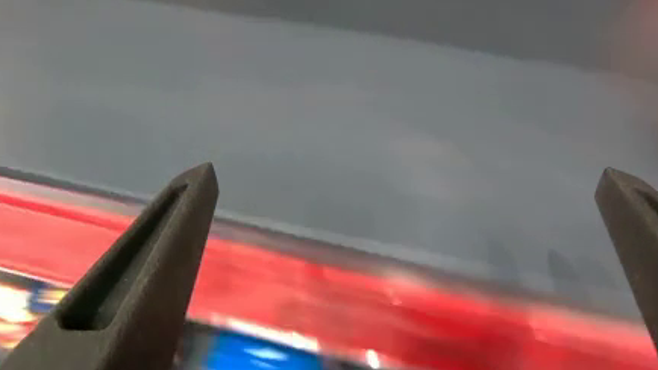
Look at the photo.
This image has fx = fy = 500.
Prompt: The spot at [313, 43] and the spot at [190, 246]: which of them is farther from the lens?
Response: The farther one is the spot at [313, 43].

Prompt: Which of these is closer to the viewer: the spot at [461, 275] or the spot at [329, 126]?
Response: The spot at [461, 275] is closer to the camera.

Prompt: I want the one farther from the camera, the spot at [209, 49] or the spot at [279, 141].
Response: Farther: the spot at [209, 49]

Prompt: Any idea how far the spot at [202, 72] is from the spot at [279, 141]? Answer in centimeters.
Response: My estimate is 6.9 cm.

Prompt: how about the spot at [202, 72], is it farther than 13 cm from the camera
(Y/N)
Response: Y

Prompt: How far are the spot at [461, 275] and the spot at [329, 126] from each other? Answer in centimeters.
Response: Roughly 9.9 cm.

